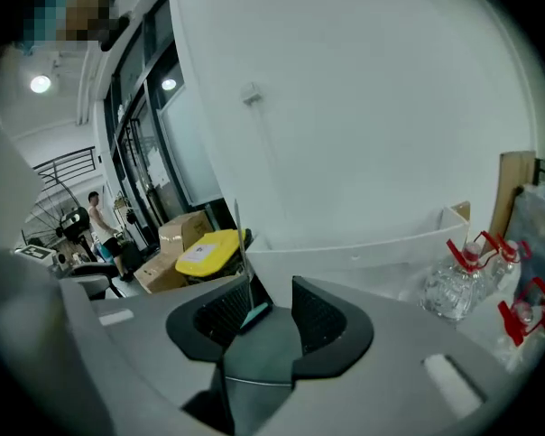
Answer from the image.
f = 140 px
Pixel [220, 233] is how far from the camera in cm?
85.5
Does pixel [314, 215] lie beyond 86 cm of the camera?
Nope.
From the camera's point of view, is pixel [156, 274] or pixel [160, 143] farther away?
pixel [160, 143]
Find the depth of pixel [263, 201]. Give it in cm.
74.0
Give the 3D distance separating pixel [314, 215] and pixel [156, 274]. Give it in cm.
108.3
Distance of pixel [160, 204] from camera < 330 cm?
Yep.
What is the distance between the camera and pixel [217, 135] in cm?
64.9
